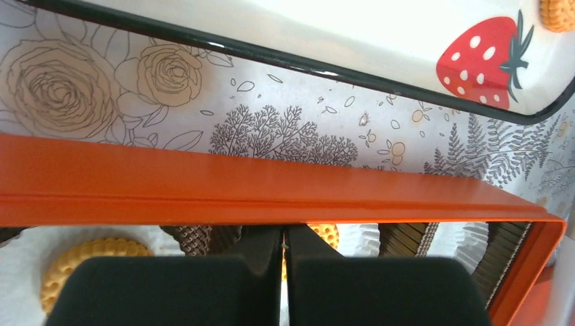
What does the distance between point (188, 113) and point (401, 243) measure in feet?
0.491

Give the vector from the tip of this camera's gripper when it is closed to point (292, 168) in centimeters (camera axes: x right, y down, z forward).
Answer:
(0.4, -1.8, 0.2)

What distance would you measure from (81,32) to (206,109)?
0.054 meters

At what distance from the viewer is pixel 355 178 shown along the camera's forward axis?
0.157 meters

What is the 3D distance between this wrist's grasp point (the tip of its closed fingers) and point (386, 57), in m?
0.096

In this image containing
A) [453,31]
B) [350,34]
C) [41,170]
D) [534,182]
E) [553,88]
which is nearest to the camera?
[41,170]

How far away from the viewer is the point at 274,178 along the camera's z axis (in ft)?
0.426

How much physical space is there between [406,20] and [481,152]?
0.426 feet

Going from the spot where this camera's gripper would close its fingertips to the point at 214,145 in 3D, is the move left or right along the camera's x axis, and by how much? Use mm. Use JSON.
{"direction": "left", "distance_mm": 34}

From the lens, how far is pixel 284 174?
13.7cm

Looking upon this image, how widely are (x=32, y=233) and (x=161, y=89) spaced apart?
8.5 cm

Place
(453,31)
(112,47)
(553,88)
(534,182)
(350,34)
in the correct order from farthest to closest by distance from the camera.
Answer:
(534,182) > (553,88) > (453,31) > (350,34) > (112,47)

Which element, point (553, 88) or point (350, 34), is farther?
point (553, 88)

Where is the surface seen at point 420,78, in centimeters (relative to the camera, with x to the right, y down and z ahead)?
(7.8, -5.1, 17.1)

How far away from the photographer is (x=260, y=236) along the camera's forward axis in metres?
0.093

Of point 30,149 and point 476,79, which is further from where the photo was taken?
point 476,79

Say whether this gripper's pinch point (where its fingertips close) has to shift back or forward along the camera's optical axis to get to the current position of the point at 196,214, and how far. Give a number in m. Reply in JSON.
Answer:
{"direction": "back", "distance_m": 0.056}

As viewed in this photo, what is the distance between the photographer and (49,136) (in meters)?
0.117

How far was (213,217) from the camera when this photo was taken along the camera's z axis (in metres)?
0.094

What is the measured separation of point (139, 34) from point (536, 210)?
0.238 metres

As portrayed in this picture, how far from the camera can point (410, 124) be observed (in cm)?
18.7

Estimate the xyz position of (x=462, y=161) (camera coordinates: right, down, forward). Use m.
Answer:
(0.131, -0.003, 0.220)

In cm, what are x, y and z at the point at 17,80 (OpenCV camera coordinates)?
(-10.0, -3.2, 10.7)

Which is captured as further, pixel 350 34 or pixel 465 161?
pixel 465 161

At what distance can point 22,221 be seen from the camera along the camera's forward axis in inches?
2.97

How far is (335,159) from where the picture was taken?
0.174 m
